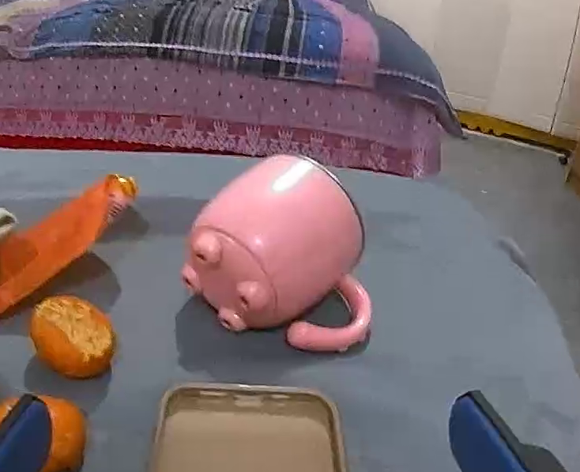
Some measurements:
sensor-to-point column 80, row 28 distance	1045 millimeters
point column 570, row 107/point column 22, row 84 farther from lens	Point column 570, row 107
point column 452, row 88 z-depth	2399 millimeters
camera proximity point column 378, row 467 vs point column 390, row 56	Point column 378, row 467
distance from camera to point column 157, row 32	1041 millimeters
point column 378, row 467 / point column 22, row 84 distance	1219 millimeters
